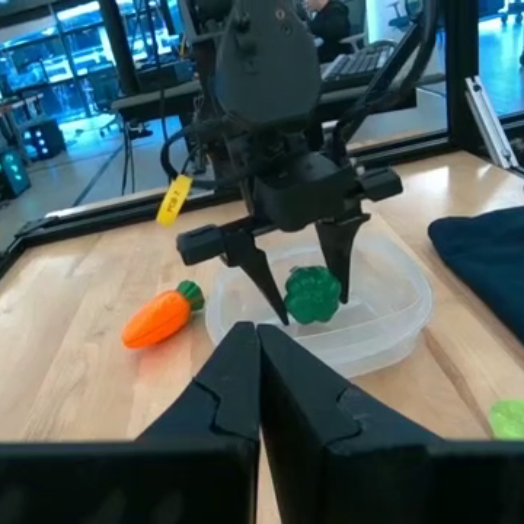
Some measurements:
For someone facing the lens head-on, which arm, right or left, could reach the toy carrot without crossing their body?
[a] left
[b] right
b
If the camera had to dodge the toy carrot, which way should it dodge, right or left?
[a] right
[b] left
a
